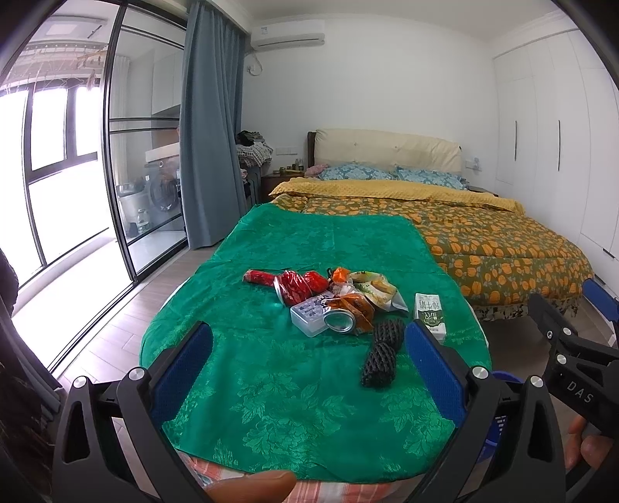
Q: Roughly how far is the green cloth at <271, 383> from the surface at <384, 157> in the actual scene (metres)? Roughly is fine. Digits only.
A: 2.5
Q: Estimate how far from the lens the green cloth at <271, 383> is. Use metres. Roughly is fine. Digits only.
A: 0.3
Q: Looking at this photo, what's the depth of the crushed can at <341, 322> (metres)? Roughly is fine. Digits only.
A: 0.4
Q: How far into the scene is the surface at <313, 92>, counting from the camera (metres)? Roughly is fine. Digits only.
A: 2.2
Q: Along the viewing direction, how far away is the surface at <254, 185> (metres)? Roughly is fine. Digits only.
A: 2.4
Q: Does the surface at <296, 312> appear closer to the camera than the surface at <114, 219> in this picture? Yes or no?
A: yes
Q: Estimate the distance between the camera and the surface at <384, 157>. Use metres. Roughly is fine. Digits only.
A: 2.2
